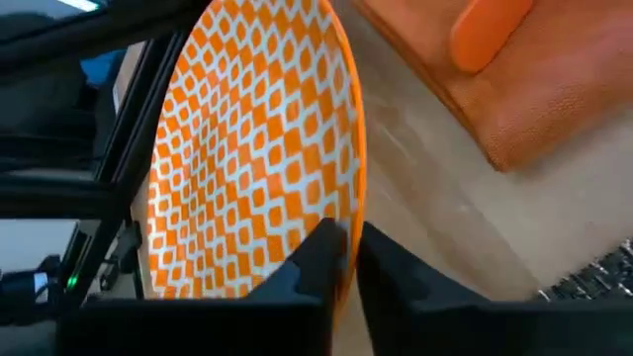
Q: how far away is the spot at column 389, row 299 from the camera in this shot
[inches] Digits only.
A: 2.6
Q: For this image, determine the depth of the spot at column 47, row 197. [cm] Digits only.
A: 27.9
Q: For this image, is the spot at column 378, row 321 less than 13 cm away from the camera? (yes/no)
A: Yes.
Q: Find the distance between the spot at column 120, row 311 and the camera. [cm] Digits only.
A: 3.4
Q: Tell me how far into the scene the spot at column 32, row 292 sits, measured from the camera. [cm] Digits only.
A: 41.2
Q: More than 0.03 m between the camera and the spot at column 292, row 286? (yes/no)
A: Yes.
